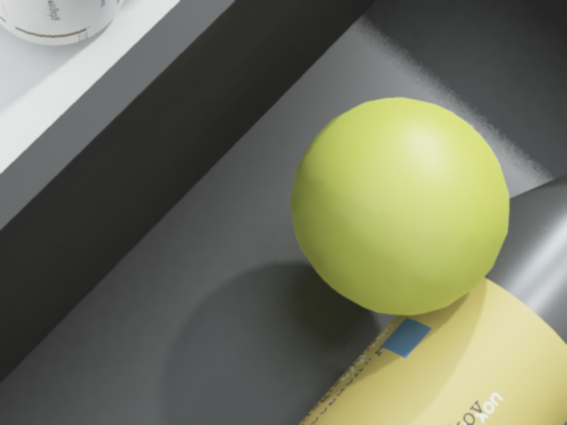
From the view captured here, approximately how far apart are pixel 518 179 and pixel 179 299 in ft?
0.517

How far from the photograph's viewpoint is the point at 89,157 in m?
0.430

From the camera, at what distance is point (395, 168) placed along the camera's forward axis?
1.545 ft

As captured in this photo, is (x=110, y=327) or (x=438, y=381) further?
(x=110, y=327)

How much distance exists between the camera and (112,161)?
45.4cm

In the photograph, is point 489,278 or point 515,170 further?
point 515,170

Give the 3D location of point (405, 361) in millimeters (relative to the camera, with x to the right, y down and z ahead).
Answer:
(45, 55, 509)

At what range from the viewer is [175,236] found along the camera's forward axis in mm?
584

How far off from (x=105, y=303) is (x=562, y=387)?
0.622 ft

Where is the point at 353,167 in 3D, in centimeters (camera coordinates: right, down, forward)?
(2.4, -1.5, 47.6)

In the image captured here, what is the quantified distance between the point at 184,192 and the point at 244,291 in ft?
0.162

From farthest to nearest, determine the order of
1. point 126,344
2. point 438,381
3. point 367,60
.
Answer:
point 367,60
point 126,344
point 438,381

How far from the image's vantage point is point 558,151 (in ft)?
2.001

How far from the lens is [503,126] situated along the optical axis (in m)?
0.611

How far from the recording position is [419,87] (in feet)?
2.010

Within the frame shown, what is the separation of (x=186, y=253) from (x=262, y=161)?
0.173ft

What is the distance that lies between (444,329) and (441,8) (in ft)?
0.581

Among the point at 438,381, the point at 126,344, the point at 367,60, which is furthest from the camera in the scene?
the point at 367,60

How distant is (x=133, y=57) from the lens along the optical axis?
427mm

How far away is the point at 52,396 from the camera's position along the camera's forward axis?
56.2 cm

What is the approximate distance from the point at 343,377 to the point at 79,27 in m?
0.190

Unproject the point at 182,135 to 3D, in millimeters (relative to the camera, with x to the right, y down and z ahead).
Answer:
(-37, -29, 508)
